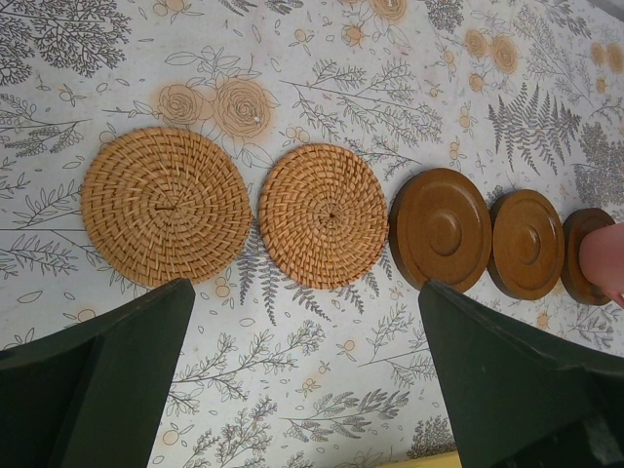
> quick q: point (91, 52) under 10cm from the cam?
No
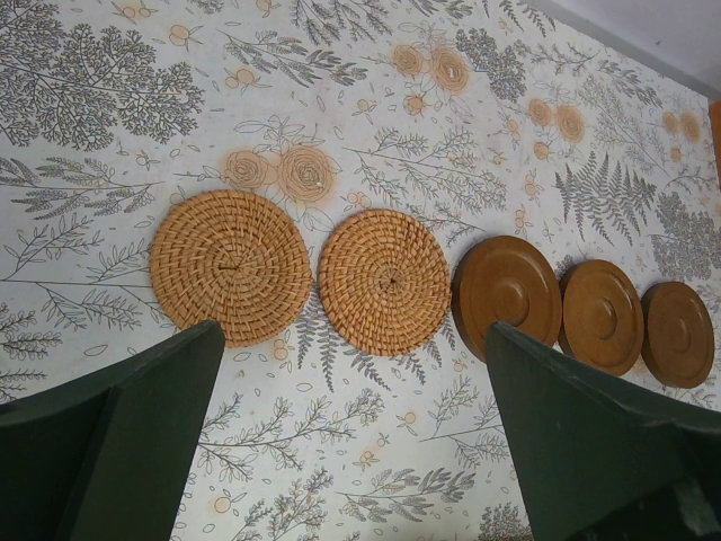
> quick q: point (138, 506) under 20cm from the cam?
Yes
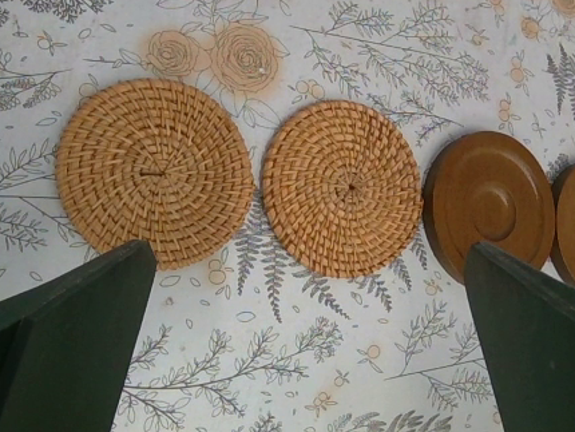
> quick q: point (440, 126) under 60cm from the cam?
Yes
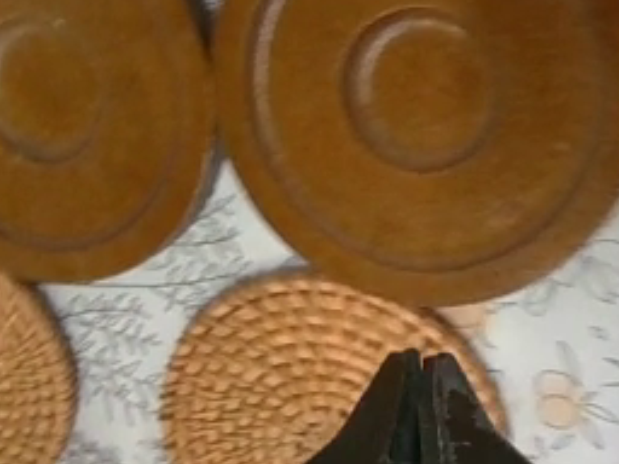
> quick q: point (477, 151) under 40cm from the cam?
Yes
